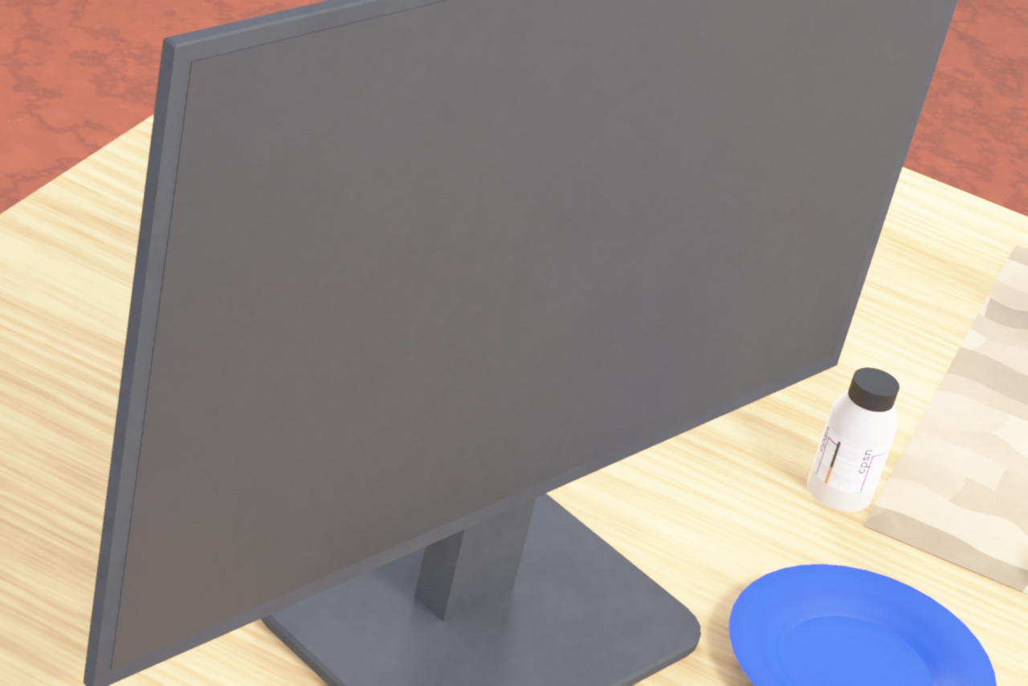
Input: The surface at [648, 630] or the monitor at pixel [474, 312]: which one is nearer the camera?
Output: The monitor at pixel [474, 312] is closer to the camera.
Input: Quick one: depth of the bottle at pixel [855, 442] (m)?
Output: The camera is 1.48 m from the bottle at pixel [855, 442].
Input: Which of the surface at [817, 341] or the surface at [578, 115] is the shorter distance from the camera?
Output: Pretty sure it's the surface at [578, 115].
Input: Estimate the distance between the camera and the surface at [271, 390]. I need it in m.
Output: 1.09 m from the camera.
Input: I want to know how far the surface at [149, 109] is from the camera. I need it in m.
Output: I'd estimate 3.09 m.
Input: Distance of the surface at [342, 213] from the lens (m)?
Output: The camera is 1.06 m from the surface at [342, 213].
